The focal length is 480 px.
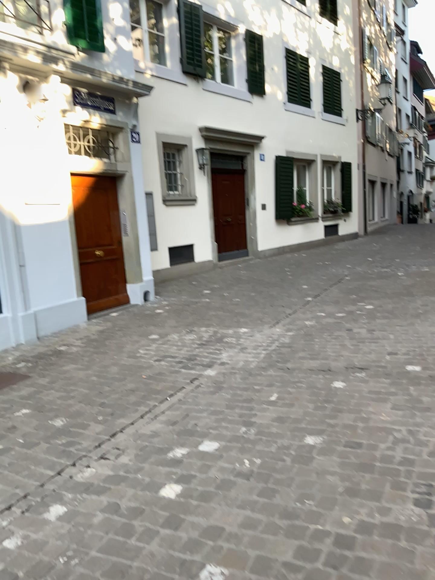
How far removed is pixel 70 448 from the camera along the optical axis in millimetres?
2781

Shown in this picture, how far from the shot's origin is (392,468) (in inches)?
88.3

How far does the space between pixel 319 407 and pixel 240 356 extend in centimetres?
132

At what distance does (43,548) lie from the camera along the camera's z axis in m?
1.95

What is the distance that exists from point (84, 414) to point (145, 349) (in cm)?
142

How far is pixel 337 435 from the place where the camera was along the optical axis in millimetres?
2627

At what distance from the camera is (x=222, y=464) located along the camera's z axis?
2459mm

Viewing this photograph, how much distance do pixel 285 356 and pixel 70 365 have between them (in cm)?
189

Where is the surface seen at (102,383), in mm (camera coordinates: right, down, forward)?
(-900, 780, 3803)

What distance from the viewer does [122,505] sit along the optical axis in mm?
2180

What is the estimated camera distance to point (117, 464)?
8.39 feet

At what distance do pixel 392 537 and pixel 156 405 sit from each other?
72.6 inches

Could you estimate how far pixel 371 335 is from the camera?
4.48 meters

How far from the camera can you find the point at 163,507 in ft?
7.00

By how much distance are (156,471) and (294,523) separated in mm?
803

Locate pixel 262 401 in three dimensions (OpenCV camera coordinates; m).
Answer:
(0.31, 0.78, 3.21)

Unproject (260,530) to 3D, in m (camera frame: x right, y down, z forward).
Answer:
(0.18, 0.98, 1.92)
